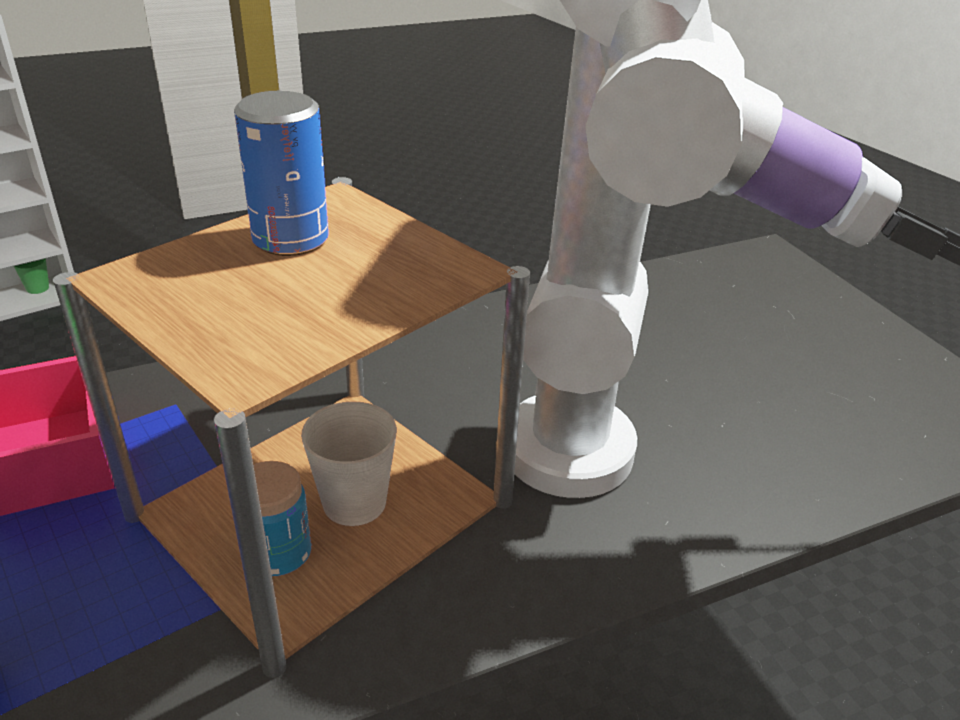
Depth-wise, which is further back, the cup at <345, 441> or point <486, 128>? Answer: Point <486, 128>
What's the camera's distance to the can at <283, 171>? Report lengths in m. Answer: 0.683 m
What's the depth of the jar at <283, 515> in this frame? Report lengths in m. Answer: 0.747 m
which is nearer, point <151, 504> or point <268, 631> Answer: Point <268, 631>
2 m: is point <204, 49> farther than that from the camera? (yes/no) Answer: Yes
